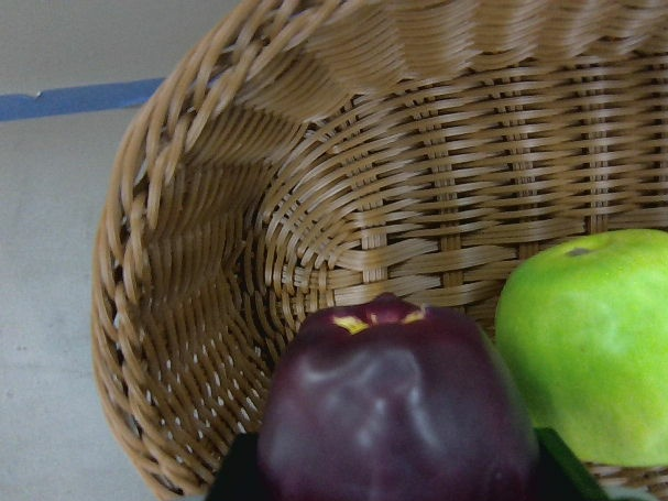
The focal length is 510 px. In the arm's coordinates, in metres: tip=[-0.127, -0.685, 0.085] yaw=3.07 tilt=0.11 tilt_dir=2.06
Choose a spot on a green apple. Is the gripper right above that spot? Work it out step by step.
Green apple: pixel (600, 314)
Spot straight below the gripper: (392, 448)
Error right in the picture ≈ 0.072 m
Error up in the picture ≈ 0.036 m
Picture right, in the arm's axes = (cos(yaw), sin(yaw)) = (cos(3.07), sin(3.07)) = (-0.997, 0.072)
Picture up, in the arm's axes = (-sin(yaw), cos(yaw)) = (-0.072, -0.997)
Move = error right × picture right + error up × picture up = 0.072 × (-0.997, 0.072) + 0.036 × (-0.072, -0.997) = (-0.074, -0.031) m
Target = tip + move = (-0.127, -0.685) + (-0.074, -0.031) = (-0.201, -0.716) m
Distance to move = √((-0.074)² + (-0.031)²) = 0.080 m
Lined up (within 0.02 m)? 0.080 ≥ 0.02, so no
